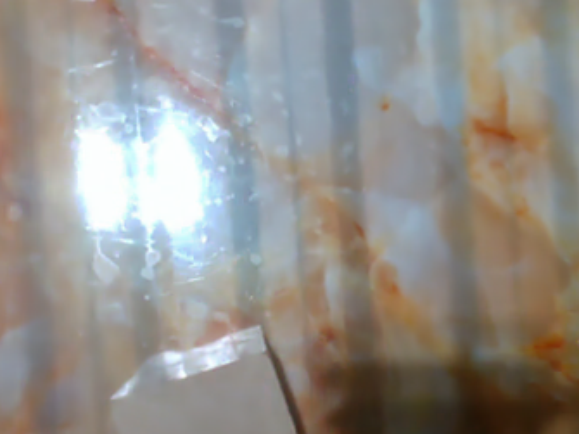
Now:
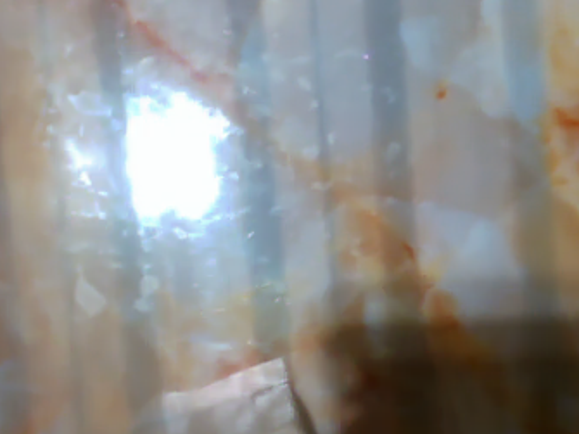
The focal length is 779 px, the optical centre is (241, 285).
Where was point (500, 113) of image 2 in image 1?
[431, 122]
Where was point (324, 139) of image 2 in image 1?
[293, 141]
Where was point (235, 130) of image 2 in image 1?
[223, 133]
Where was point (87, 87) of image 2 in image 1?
[105, 99]
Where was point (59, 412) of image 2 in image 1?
[80, 358]
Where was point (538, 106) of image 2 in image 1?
[460, 116]
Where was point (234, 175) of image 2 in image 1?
[221, 169]
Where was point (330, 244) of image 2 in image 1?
[298, 224]
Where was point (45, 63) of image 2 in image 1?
[72, 79]
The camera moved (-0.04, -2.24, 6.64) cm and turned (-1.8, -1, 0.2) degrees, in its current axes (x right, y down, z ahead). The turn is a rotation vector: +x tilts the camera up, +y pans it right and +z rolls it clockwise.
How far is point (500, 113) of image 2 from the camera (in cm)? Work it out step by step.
In image 1: (431, 122)
Lens distortion: small
Corrected for the turn = (431, 122) rotated by (1.8, 1, -0.2) degrees = (446, 95)
Disparity in x = 446 - 500 = -54 px
Pixels from centre = 446 - 241 = 205 px
Depth = (focal length * move right - pixels from centre * move ahead) / disparity = (779 * (-0.04) - 205 * 6.64) / (-54) = (-31.16 - 1361.2) / (-54) = -1392.36 / (-54) = 25.8 cm
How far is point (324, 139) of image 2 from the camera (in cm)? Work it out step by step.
In image 1: (293, 141)
Lens distortion: small
Corrected for the turn = (293, 141) rotated by (1.8, 1, -0.2) degrees = (306, 115)
Disparity in y = 115 - 139 = -24 px
Pixels from centre = 115 - 285 = -170 px
Depth = (focal length * move down - pixels from centre * move ahead) / disparity = (779 * (-2.24) - (-170) * 6.64) / (-24) = (-1744.96 - (-1128.8)) / (-24) = -616.16 / (-24) = 25.7 cm
